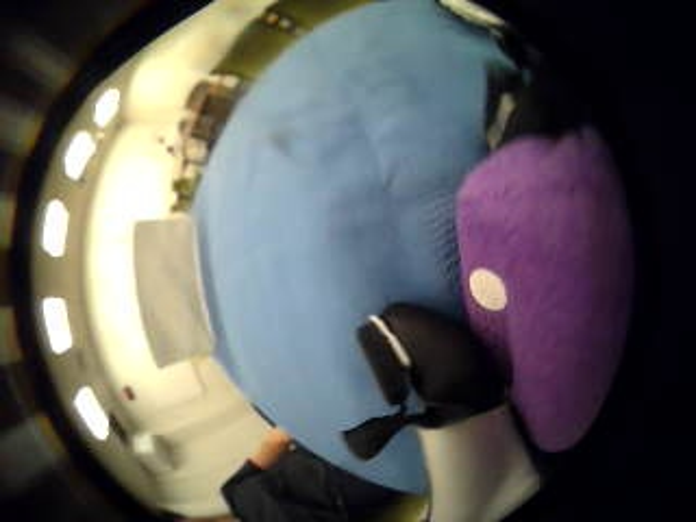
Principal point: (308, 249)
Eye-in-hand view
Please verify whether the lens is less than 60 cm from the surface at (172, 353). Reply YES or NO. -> YES
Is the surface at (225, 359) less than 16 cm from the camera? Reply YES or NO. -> NO
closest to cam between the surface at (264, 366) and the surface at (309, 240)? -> the surface at (309, 240)
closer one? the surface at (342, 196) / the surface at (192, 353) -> the surface at (342, 196)
